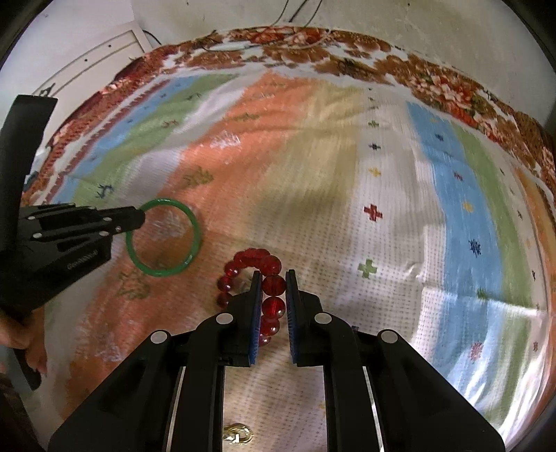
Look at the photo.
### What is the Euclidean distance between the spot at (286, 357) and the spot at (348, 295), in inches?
2.6 in.

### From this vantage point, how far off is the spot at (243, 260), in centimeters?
13.7 cm.

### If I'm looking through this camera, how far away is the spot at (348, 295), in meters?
0.152 m.

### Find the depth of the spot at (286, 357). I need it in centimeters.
13.2 cm.

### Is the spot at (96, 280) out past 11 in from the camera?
No.

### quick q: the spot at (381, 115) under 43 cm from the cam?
Yes.

